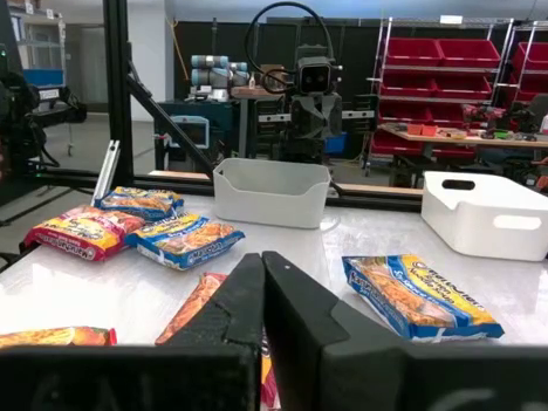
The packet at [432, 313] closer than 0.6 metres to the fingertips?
yes
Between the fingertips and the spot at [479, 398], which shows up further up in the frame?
the fingertips
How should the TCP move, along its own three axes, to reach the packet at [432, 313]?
right 0.186 metres; down 0.165 metres; forward 0.198 metres
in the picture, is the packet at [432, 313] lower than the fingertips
yes
